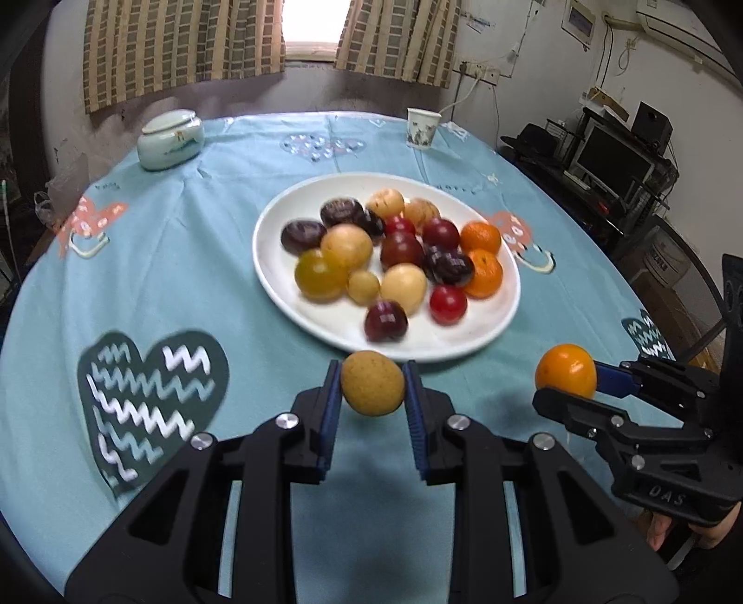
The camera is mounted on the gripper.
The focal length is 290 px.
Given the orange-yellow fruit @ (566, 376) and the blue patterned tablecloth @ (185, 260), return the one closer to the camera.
The orange-yellow fruit, I think.

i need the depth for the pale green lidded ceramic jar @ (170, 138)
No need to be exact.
Around 33 cm.

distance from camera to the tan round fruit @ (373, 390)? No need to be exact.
Depth: 10 cm.

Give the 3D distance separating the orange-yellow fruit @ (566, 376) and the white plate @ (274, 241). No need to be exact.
Straight line: 25 cm.

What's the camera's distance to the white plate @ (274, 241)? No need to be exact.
I'd estimate 25 cm.

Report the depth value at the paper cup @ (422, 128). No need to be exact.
I'd estimate 50 cm.

